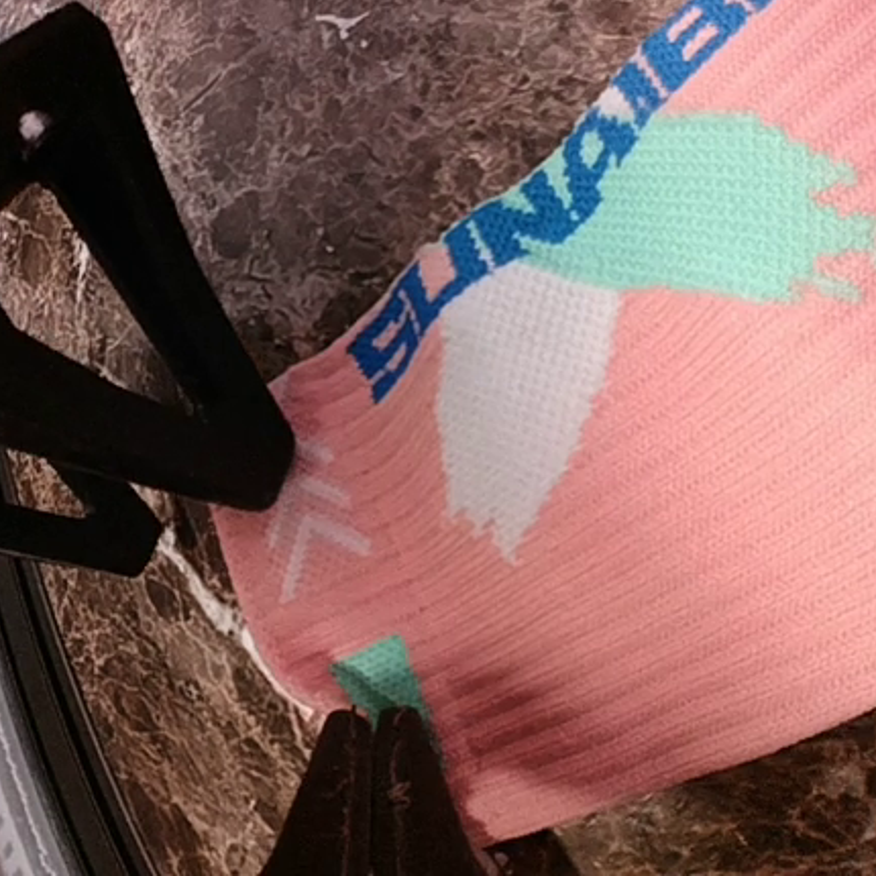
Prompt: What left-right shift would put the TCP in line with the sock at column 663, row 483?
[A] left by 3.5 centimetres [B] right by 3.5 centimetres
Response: [B] right by 3.5 centimetres

